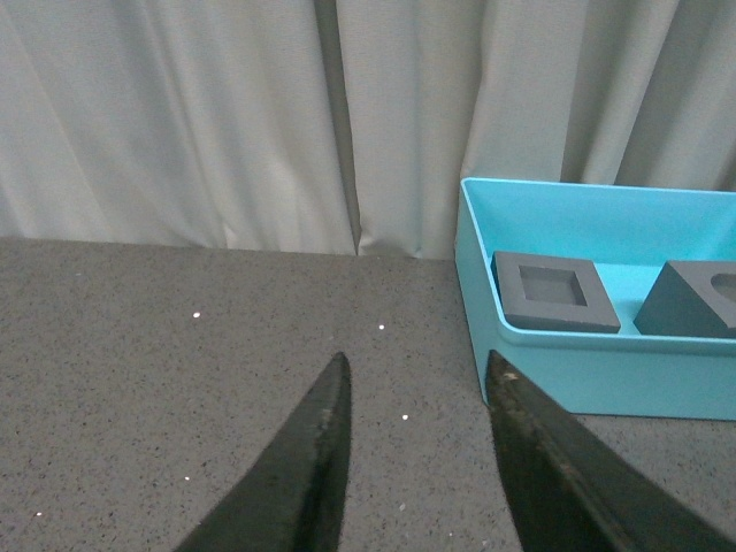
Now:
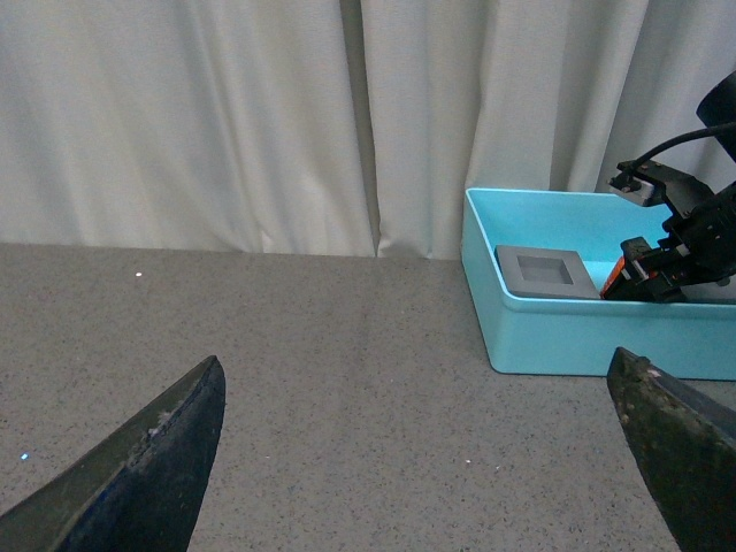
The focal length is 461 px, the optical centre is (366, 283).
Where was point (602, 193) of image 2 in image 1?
[625, 186]
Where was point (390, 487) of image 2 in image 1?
out of view
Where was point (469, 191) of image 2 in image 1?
[465, 182]
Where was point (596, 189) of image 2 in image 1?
[616, 182]
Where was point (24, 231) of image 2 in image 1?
out of view
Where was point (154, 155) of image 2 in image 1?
[91, 135]
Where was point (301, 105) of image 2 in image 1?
[263, 76]
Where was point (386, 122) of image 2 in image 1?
[365, 98]
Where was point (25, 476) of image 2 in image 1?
out of view
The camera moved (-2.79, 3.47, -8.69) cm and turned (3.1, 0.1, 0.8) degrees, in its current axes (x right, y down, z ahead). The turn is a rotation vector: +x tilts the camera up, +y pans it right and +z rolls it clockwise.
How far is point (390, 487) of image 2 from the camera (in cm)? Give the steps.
In image 1: out of view, so can't triangulate
Depth by eye ≈ 36.4 cm
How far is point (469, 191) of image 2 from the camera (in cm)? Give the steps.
In image 1: (465, 182)
Lens distortion: small
Corrected for the turn = (465, 182) rotated by (-3.1, -0.1, -0.8) degrees = (462, 207)
Disparity in y = 207 - 191 = 16 px
Pixels from centre = 207 - 283 = -76 px
Depth = (focal length · move down - pixels from centre · move ahead) / disparity = (461 · 3.47 - (-76) · (-8.69)) / 16 = (1599.67 - 660.44) / 16 = 939.23 / 16 = 58.7 cm
